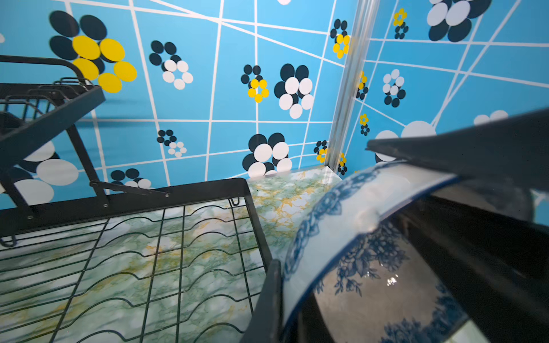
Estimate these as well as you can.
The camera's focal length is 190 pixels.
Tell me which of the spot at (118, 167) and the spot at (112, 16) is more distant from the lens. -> the spot at (118, 167)
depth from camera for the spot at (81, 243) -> 328 mm
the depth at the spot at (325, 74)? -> 538 mm
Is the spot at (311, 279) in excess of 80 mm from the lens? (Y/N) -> N
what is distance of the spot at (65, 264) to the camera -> 298 mm
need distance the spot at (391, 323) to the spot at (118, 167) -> 527 mm
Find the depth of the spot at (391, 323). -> 125 mm
